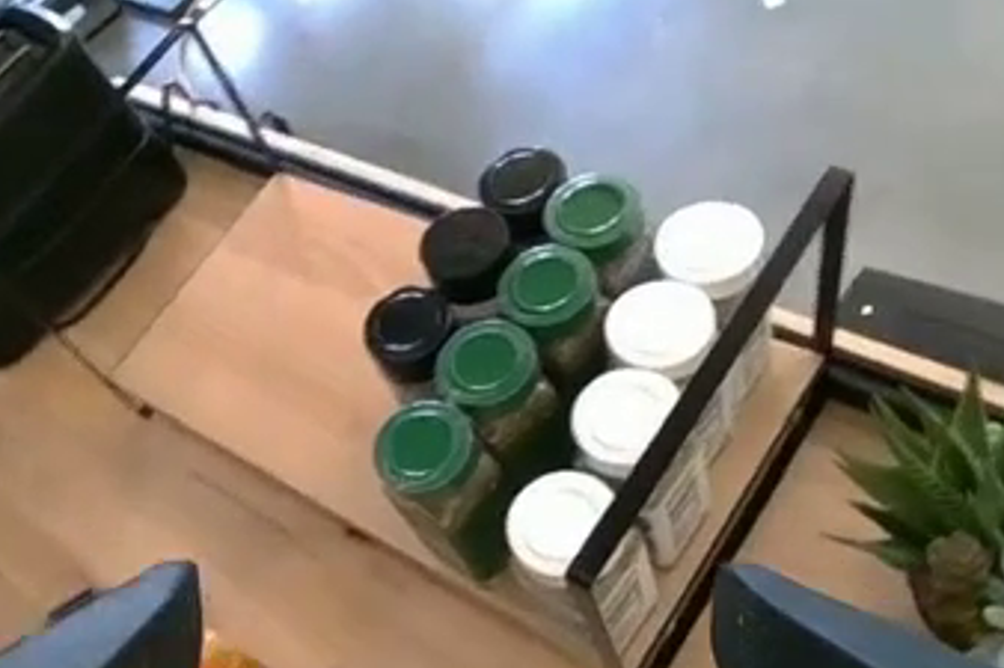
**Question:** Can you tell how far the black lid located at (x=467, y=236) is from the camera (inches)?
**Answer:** approx. 18.0 inches

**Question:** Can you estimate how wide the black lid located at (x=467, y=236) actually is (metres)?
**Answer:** approx. 0.042 metres

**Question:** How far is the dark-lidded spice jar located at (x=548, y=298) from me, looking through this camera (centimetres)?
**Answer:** approx. 42.7 centimetres

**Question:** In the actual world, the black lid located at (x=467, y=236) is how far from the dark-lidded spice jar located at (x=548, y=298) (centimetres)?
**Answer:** approx. 5.5 centimetres

